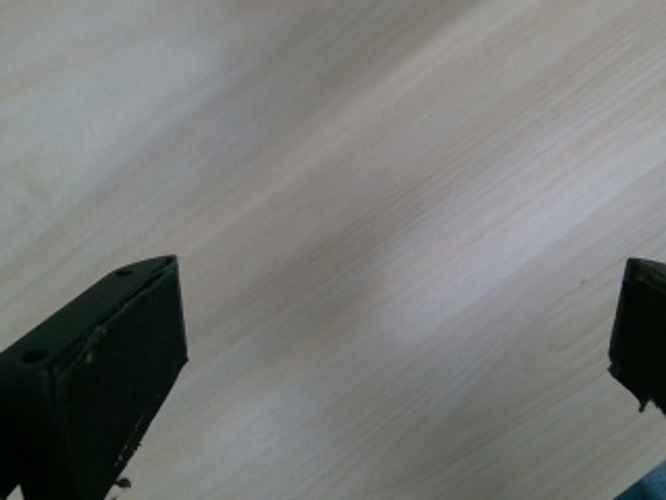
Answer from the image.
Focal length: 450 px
- the point at [92, 192] depth (from camera) (centimeters): 16
- camera depth of the point at [286, 28] (centimeters): 16
- direct distance the point at [50, 140]–the point at [257, 378] (centimeters): 11
- range the point at [587, 169] to the point at [57, 38] (centimeters): 20
- depth at the point at [587, 169] (centimeters): 17
